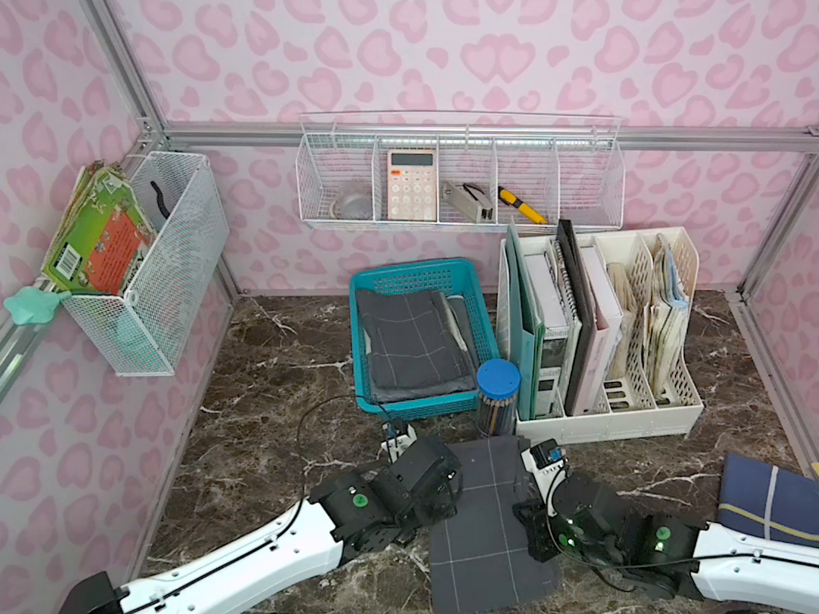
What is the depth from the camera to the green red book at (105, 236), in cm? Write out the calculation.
Edges: (83, 293), (127, 178)
True size ≈ 17.0 cm
Size in pixels = √((127 − 83)² + (293 − 178)²) = 123 px
Focal length ≈ 540 px
Distance = focal length × true size / size in pixels = 540 × 17.0 / 123 = 74.6 cm
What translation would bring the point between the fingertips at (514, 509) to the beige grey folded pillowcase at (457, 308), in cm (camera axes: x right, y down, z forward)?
-8.9, -31.8, 35.6
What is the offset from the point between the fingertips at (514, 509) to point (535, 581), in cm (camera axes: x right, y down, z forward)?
3.4, 11.6, 2.3
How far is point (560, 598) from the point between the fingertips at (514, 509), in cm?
15.8
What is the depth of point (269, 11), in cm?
83.7
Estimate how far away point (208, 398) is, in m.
1.056
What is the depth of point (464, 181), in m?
1.031
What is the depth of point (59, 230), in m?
0.670
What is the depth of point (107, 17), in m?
0.803
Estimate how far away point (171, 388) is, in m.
1.041
